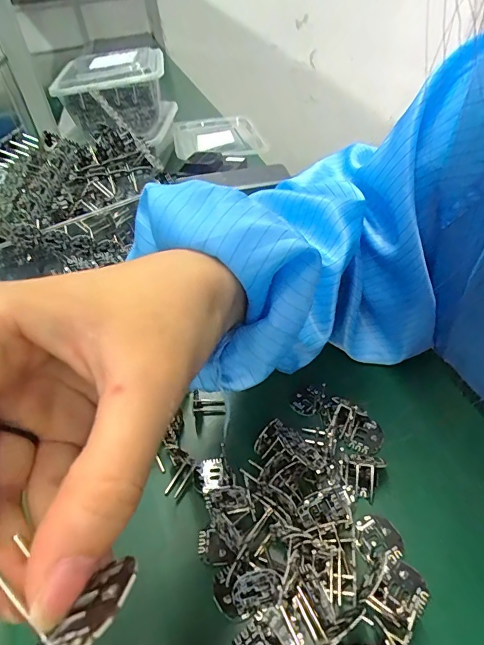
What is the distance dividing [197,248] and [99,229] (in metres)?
0.31

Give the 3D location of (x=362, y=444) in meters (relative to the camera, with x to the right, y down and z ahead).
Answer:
(0.074, 0.075, 0.252)

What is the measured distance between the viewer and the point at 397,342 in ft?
0.92

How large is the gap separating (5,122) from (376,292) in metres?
2.26

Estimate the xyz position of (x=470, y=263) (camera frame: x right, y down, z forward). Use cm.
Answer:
(12.6, -3.3, 22.5)

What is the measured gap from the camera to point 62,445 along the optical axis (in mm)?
132

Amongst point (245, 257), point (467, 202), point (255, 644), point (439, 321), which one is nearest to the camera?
point (245, 257)

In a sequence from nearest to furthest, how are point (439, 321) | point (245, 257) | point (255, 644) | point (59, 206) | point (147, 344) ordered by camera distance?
point (147, 344)
point (245, 257)
point (255, 644)
point (439, 321)
point (59, 206)

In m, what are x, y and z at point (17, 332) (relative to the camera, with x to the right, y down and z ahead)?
(-0.059, 0.003, 0.107)

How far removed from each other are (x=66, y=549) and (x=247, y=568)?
14.3cm

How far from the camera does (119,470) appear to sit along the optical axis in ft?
0.31

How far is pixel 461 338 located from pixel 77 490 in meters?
0.25

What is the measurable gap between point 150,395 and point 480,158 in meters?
0.20

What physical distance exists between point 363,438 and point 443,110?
0.625 ft

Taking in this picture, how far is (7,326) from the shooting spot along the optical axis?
0.10m

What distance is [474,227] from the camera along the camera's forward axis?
215 mm

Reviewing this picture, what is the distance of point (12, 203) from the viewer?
34.8 cm

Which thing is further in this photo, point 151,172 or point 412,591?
point 151,172

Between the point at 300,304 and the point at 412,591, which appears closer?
the point at 300,304

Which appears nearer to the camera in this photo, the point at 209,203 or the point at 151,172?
the point at 209,203

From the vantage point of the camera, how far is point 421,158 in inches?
8.86

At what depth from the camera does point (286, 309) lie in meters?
0.16

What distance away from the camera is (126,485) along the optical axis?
9.4cm
